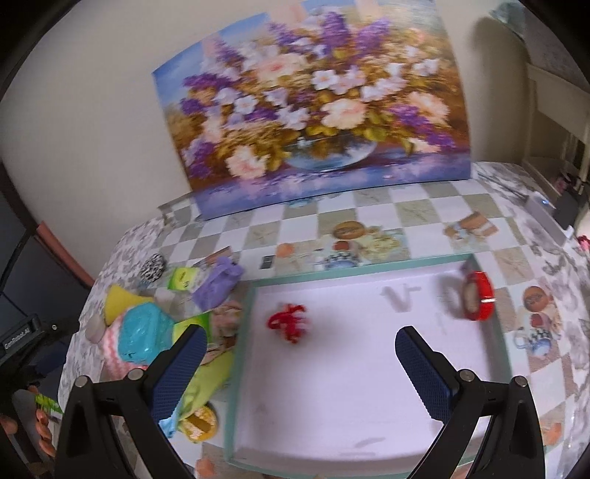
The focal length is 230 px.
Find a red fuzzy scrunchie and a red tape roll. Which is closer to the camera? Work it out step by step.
Red fuzzy scrunchie: pixel (289, 324), depth ~ 24.9 cm
Red tape roll: pixel (478, 300), depth ~ 17.7 cm
Compare the depths: 17.7 < 24.9
Closer to the camera: red tape roll
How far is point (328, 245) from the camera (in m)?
0.339
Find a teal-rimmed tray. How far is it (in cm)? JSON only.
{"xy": [241, 353], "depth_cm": 24.4}
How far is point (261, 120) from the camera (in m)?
0.353
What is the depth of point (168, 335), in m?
0.254
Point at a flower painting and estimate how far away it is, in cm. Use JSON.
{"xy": [313, 117], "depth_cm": 33.9}
